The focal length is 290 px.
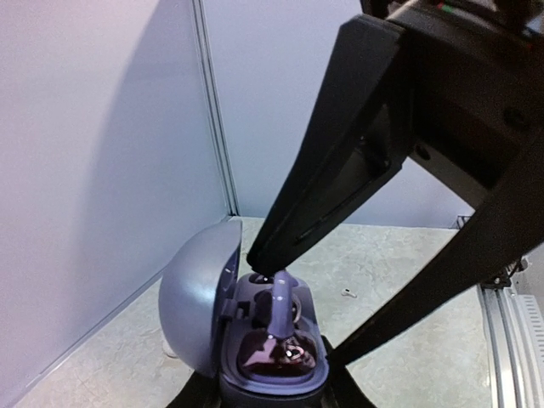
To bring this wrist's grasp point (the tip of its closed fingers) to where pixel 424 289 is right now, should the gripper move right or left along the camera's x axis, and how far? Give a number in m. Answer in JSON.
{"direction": "right", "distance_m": 0.033}

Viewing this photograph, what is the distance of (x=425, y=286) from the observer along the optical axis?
5.4 cm

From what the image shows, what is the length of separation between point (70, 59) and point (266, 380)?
0.655 meters

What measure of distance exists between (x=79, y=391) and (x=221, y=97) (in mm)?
865

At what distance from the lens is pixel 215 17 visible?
2.532 feet

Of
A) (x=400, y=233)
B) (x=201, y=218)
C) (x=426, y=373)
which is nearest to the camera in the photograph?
(x=426, y=373)

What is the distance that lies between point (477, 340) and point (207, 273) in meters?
0.493

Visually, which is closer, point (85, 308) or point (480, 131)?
point (480, 131)

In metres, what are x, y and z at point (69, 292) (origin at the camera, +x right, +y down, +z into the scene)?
(-0.414, 0.191, 0.480)

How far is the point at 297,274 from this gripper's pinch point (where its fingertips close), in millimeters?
537

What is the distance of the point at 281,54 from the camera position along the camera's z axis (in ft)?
2.448

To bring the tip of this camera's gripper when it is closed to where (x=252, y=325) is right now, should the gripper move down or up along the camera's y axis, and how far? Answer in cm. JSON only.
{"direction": "up", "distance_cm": 2.0}

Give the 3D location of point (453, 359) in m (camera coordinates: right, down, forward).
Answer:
(0.277, 0.241, 0.330)

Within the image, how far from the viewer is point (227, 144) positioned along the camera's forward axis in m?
0.940

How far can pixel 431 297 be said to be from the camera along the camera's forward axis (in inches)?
2.11

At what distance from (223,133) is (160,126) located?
0.858 feet

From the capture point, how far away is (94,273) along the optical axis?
542 mm

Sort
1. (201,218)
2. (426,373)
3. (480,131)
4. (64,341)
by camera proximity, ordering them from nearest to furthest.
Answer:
(480,131) → (426,373) → (64,341) → (201,218)

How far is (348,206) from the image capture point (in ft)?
0.336

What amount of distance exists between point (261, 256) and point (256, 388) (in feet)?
0.127

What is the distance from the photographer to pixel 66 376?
377 millimetres

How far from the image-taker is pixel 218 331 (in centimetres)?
6.5

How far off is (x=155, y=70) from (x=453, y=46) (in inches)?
30.34

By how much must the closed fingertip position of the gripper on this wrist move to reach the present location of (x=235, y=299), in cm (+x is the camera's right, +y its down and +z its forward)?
(-1.0, -2.3, -1.1)

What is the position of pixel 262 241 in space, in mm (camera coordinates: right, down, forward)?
(-2, 12, 84)

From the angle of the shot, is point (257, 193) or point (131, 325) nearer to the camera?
point (131, 325)

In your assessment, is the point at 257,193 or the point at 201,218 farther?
the point at 257,193
